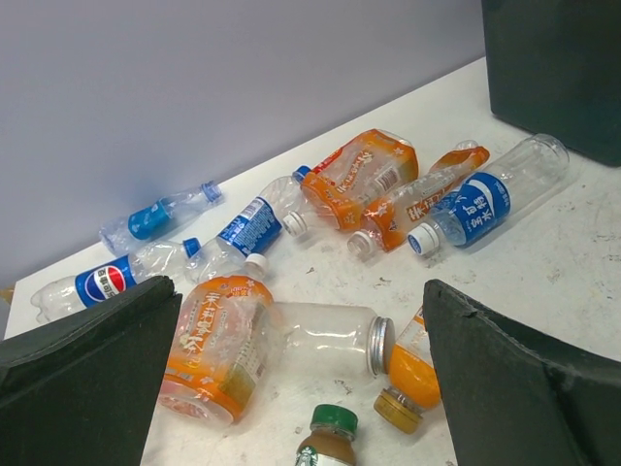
After rotating the image 180 degrees, would the orange bottle @ (227, 344) be shown higher than the green cap @ (330, 415)?
no
If the green cap @ (330, 415)'s image x-coordinate (increasing rightward) were mistakenly reported using the orange bottle @ (227, 344)'s, would the value be too large or too small?
too small
If sunlight bounced off a mirror at the orange bottle @ (227, 344) and landed on the green cap @ (330, 415), which way in the frame would the reflected light travel, right or left?
right
